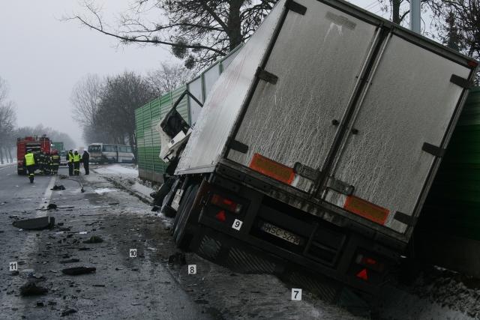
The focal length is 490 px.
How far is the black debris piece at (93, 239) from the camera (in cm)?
803.9
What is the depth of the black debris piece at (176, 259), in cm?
653.5
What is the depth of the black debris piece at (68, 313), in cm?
444.5
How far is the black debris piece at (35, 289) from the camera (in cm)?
500.8
